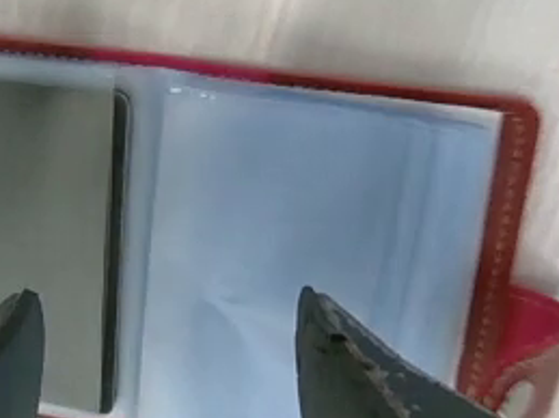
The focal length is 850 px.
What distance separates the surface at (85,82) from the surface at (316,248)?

2.6 in

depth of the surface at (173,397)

8.6 in

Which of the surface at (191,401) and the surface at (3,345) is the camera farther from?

the surface at (191,401)

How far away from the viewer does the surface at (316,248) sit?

7.9 in

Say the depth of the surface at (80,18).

7.7 in

